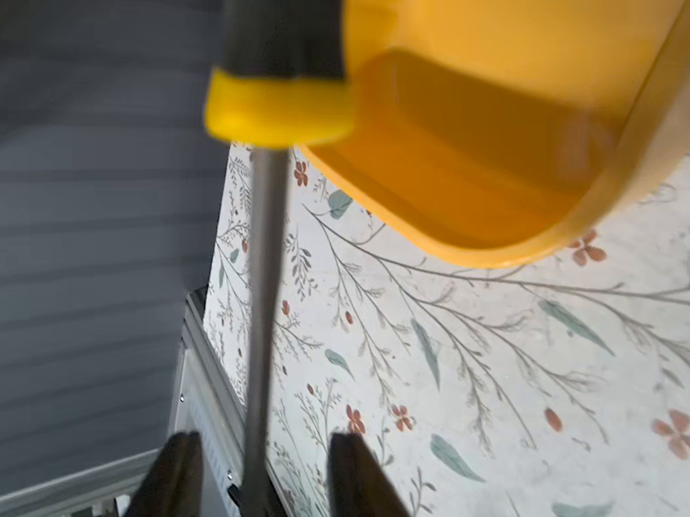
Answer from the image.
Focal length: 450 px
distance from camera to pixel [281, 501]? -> ~41.3 cm.
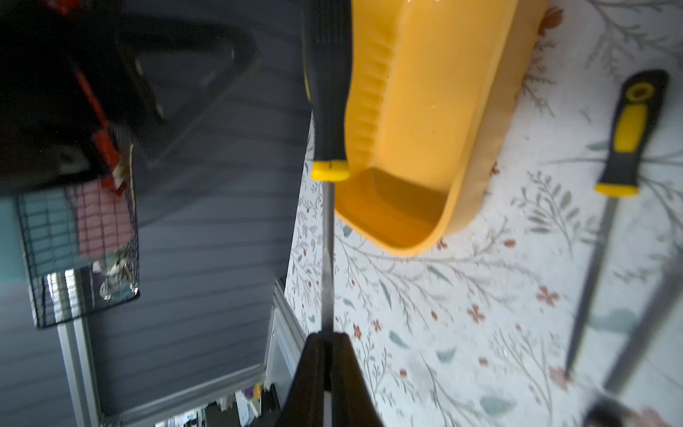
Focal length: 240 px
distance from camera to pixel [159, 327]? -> ~50.4 cm.
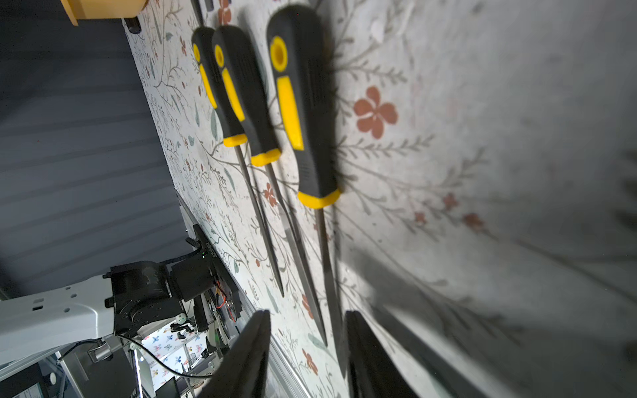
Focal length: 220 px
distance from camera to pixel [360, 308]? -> ~10.4 cm.
